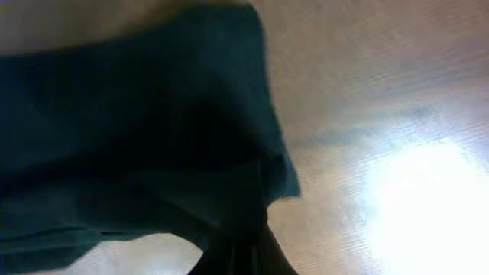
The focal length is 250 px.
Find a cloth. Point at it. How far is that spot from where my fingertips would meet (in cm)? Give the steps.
Where the fingertips would meet: pixel (241, 227), depth ≈ 9.5 cm
Cloth: pixel (141, 141), depth ≈ 18.9 cm
Ahead = object depth − fingertip depth = 18.9 − 9.5 = 9.4 cm
Right of the fingertips ≈ -7.7 cm
Down from the fingertips ≈ -3.1 cm
Total distance = √(ahead² + right² + down²) = √(9.4² + (-7.7)² + (-3.1)²) = 12.5 cm
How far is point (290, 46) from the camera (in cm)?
16.4
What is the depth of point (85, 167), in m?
0.198
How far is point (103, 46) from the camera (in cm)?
17.8
